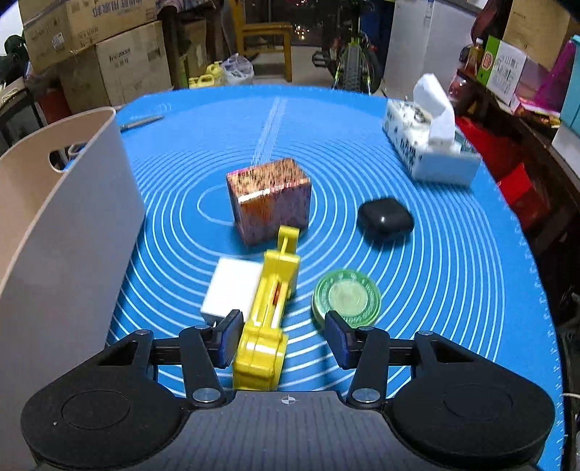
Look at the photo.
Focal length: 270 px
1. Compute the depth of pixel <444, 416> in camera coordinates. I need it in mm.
44 millimeters
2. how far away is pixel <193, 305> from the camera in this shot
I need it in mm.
197 millimeters
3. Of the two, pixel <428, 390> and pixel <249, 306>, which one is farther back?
pixel <249, 306>
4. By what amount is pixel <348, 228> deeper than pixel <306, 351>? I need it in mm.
63 millimeters
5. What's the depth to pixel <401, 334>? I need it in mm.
184 millimeters
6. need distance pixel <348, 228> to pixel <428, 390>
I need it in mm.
197 millimeters
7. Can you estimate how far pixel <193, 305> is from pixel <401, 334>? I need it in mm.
158 millimeters
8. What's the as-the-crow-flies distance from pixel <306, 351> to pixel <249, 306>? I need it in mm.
51 millimeters
